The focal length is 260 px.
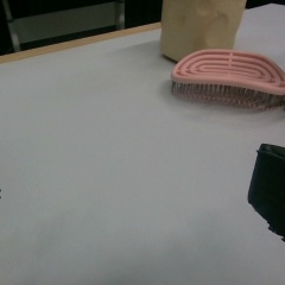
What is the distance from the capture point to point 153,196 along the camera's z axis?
195mm

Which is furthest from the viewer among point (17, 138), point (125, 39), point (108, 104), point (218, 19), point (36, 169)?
point (125, 39)

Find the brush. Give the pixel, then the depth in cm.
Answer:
[233,71], 30.4 cm

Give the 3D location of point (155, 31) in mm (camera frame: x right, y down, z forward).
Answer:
(22, -212, 503)

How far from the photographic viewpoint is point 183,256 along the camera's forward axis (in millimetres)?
161

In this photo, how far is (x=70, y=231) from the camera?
16.7 cm

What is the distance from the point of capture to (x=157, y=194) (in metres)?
0.20

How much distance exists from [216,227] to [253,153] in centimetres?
8.8

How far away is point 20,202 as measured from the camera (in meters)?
0.18

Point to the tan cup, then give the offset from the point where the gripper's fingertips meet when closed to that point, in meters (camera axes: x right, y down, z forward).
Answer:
(199, 23), offset (0.078, -0.152, 0.213)

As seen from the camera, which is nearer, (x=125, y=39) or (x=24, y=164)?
(x=24, y=164)

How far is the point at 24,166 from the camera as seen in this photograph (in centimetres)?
20.9

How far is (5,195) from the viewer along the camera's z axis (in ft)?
0.60

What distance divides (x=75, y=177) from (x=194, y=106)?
15.8cm

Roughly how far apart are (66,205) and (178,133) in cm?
12.8

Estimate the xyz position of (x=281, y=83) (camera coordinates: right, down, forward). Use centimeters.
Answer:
(14.0, -6.0, 29.0)

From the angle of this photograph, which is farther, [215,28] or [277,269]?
[215,28]

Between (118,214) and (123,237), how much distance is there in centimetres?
1.9

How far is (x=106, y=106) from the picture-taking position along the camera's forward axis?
28.9 cm
